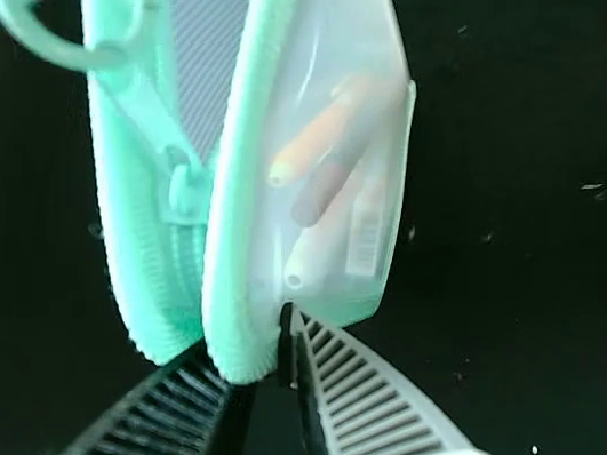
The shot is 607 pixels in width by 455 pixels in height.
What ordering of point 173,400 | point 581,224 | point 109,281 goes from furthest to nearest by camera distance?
point 109,281, point 581,224, point 173,400

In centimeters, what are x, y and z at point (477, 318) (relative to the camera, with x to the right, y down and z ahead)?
(9.1, 4.8, 26.7)

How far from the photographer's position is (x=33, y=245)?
0.36 metres

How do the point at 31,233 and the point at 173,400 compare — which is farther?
the point at 31,233

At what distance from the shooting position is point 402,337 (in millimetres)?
282

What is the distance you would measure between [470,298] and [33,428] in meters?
0.32

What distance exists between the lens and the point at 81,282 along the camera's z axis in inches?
13.76

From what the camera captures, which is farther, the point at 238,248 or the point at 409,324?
the point at 409,324

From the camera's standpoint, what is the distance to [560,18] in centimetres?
24.5

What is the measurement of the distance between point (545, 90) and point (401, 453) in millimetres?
219

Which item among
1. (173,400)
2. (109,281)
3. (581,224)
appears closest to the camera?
(173,400)

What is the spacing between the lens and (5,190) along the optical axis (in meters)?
0.36

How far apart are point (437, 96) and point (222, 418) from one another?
214 millimetres

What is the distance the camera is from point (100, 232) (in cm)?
34.2

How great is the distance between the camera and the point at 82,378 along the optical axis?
0.35 m

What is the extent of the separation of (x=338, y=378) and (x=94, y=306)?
0.931 feet

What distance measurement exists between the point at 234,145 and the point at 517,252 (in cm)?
20.2

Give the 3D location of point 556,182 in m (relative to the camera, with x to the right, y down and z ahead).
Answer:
(0.124, -0.022, 0.250)

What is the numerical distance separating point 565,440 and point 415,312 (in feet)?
0.32

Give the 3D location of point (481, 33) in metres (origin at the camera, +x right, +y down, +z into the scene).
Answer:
(0.088, -0.096, 0.257)

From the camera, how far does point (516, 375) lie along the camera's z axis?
26.2 centimetres

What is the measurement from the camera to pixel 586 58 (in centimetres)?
24.2

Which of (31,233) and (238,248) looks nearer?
(238,248)
